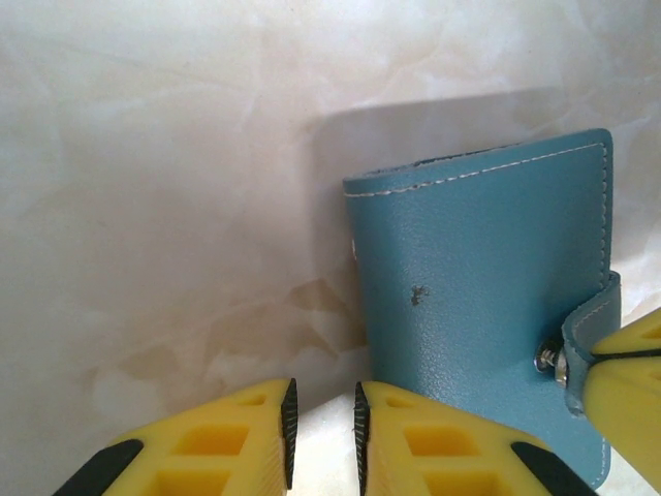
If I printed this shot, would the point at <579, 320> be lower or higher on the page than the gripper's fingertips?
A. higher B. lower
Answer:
A. higher
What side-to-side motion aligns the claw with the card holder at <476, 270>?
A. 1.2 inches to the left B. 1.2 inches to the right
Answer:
B. 1.2 inches to the right
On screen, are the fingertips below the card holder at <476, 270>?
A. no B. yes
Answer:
B. yes
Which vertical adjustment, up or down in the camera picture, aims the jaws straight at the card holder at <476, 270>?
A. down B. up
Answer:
B. up
